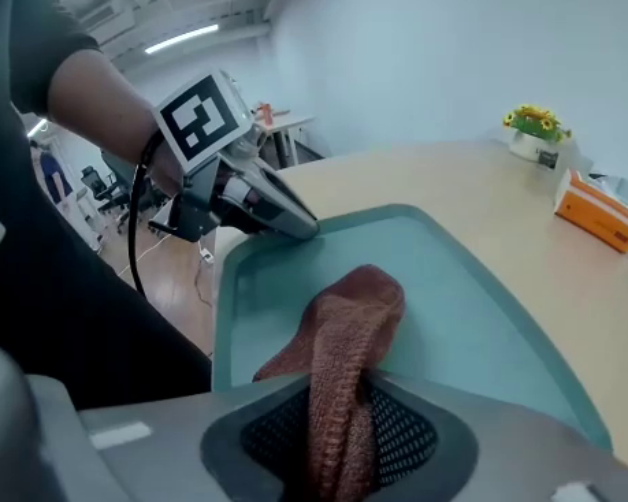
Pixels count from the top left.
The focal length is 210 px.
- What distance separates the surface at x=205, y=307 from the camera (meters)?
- Looks like 1.368 meters.
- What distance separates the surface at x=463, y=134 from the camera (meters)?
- Looks like 0.736 meters.
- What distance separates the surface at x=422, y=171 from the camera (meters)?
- Looks like 0.365 meters.
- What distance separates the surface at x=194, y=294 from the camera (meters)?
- Looks like 1.482 meters.
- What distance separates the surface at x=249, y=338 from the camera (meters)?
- Looks like 0.166 meters.
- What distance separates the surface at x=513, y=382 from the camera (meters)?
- Looks like 0.087 meters.
